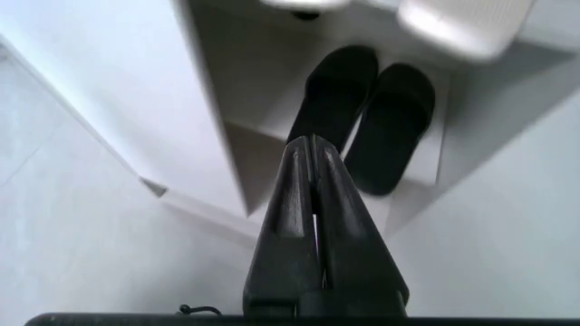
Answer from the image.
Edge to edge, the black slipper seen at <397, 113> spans 0.09 m.
